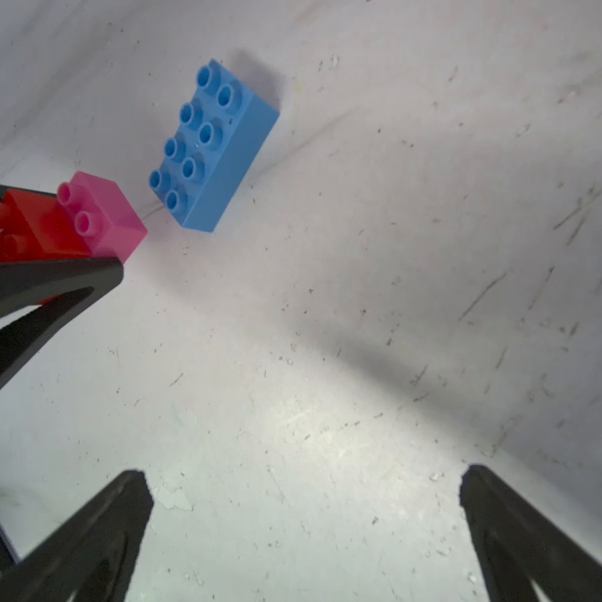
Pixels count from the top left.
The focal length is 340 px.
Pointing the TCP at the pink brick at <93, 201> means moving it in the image up.
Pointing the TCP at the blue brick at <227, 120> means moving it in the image up.
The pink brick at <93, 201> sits 13.8 centimeters from the camera.
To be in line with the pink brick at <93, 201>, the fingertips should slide 8.5 centimeters left.
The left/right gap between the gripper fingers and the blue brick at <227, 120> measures 3.2 centimeters left.
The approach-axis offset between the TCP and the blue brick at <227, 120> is 9.5 centimeters.
